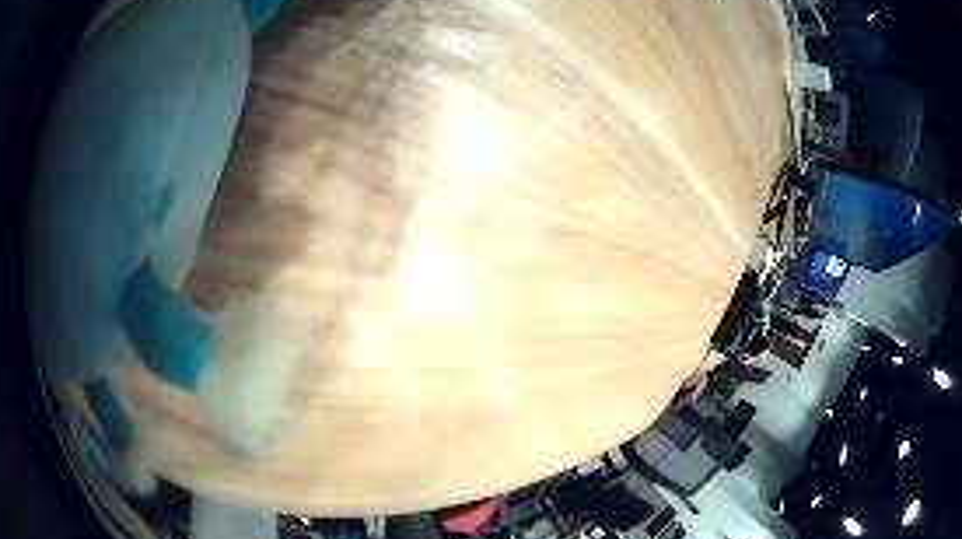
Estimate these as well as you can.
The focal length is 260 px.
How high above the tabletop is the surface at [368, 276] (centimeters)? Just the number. 0
